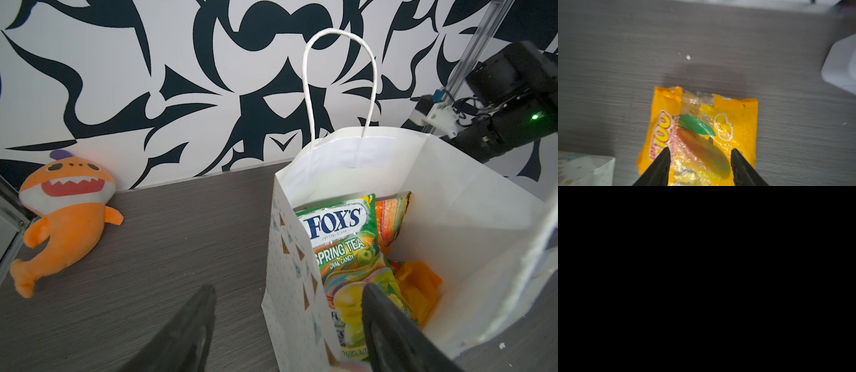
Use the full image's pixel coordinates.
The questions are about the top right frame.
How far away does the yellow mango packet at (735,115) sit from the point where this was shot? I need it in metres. 0.139 metres
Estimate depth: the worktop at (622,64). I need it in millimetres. 211 millimetres
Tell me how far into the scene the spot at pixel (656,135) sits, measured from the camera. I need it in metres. 0.147 metres
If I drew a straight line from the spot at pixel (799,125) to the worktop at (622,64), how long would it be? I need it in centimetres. 35.6 centimetres
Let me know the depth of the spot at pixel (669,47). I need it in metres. 0.209 metres
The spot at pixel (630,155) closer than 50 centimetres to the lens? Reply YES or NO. YES
